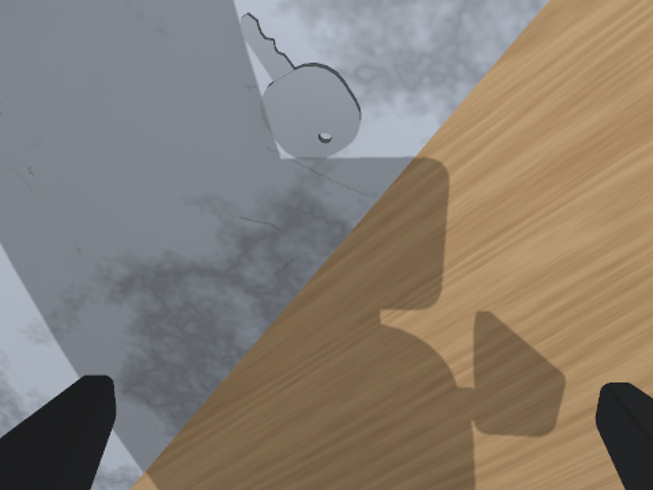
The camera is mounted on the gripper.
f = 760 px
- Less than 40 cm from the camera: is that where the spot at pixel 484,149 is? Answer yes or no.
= Yes.
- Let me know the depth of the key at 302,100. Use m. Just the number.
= 0.217
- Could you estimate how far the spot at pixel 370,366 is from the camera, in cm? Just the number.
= 27.6
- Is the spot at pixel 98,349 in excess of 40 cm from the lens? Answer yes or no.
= No.
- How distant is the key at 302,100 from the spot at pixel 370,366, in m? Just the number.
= 0.107
